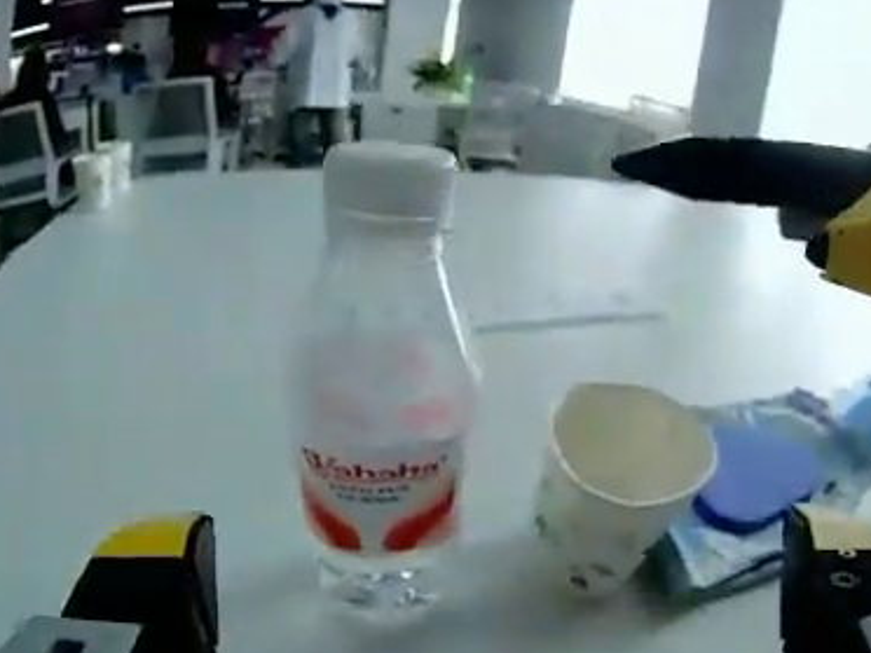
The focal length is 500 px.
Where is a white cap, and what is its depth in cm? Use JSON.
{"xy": [375, 176], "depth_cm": 10.3}
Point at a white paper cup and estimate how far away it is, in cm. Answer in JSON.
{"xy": [631, 455], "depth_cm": 19.8}
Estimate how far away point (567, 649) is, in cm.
16.9
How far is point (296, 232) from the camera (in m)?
0.557
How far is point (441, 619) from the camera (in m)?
0.179
